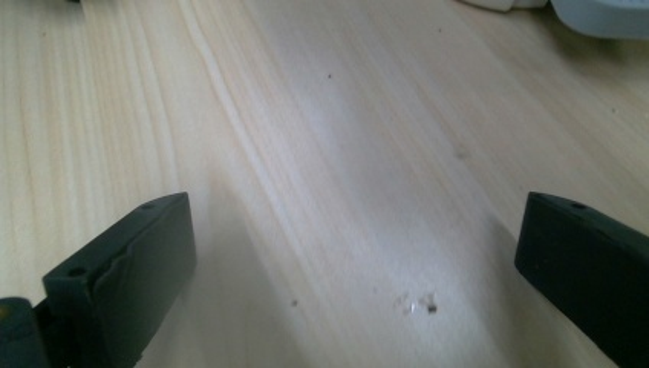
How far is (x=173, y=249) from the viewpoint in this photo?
0.077m

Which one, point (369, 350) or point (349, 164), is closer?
point (369, 350)

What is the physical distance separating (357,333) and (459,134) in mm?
75

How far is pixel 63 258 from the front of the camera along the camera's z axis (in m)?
0.099

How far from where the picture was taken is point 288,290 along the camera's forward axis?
9.4 cm

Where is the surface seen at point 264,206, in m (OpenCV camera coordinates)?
(-0.019, 0.007, 0.106)

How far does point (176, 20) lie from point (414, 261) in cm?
13.9

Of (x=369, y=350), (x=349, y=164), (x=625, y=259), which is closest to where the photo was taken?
(x=625, y=259)

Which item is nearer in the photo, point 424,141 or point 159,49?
point 424,141

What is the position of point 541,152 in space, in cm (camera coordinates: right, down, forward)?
(7.4, -1.1, 11.3)

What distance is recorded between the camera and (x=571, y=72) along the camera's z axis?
12.9 cm

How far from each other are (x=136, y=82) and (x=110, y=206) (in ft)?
0.172

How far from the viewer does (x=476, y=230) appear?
0.102 metres

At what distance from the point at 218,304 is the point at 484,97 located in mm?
116

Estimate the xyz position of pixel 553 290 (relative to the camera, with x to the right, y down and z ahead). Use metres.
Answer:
(0.051, 0.024, 0.074)

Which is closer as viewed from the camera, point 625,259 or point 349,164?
point 625,259

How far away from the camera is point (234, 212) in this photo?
0.105 metres

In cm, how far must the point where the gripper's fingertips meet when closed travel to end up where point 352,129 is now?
2.6

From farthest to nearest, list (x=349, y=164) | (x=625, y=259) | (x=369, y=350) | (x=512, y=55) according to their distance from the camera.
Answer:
(x=512, y=55) > (x=349, y=164) > (x=369, y=350) > (x=625, y=259)

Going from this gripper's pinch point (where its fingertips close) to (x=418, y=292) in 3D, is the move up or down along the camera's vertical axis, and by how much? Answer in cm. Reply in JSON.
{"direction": "down", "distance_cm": 2.4}

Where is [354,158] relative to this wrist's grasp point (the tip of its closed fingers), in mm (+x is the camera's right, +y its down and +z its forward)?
(1, -15, 1)

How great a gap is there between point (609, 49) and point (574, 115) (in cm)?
4.1

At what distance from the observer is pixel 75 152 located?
116mm

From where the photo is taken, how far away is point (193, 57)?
135 millimetres

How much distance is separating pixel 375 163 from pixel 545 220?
5.2 centimetres

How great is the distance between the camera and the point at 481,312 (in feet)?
0.300

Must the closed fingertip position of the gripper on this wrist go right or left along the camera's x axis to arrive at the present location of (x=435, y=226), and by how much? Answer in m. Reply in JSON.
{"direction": "right", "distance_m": 0.026}
